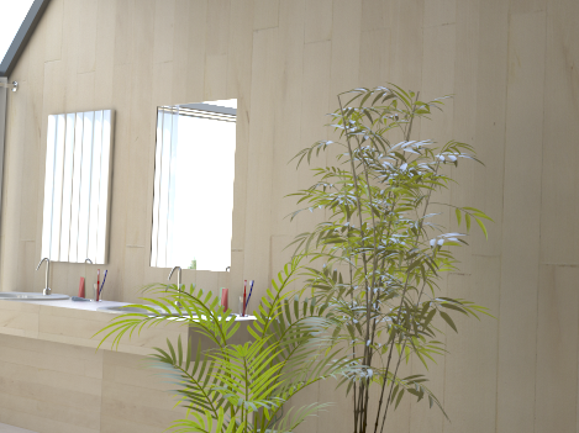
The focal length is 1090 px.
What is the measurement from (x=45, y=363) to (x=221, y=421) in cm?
320

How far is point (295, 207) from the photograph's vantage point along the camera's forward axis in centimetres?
516

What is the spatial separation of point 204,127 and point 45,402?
1921mm

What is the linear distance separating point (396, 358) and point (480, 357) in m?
0.45

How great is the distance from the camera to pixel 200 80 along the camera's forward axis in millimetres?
5720

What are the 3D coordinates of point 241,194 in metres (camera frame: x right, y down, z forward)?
(-0.23, -0.11, 5.45)

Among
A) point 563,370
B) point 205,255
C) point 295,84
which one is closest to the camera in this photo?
point 563,370

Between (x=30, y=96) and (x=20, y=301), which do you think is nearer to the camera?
(x=20, y=301)

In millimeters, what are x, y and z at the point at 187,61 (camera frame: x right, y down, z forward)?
(-534, -819, 5809)

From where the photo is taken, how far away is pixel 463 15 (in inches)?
177

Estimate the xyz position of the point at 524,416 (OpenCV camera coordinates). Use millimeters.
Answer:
(909, 776, 4188)

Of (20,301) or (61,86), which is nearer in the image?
(20,301)

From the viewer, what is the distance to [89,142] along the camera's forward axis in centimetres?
639

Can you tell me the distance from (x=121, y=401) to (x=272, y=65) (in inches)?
76.9

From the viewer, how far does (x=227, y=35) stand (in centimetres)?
558

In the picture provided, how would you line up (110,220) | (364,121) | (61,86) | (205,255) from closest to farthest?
(364,121), (205,255), (110,220), (61,86)

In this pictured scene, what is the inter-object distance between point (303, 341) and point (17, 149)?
372 cm

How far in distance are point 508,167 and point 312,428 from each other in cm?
157

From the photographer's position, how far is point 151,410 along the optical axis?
18.6 ft

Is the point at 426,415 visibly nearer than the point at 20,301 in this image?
Yes

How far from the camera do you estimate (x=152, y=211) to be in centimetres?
597

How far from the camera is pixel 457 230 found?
4.47m

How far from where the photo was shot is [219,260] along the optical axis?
5555 millimetres
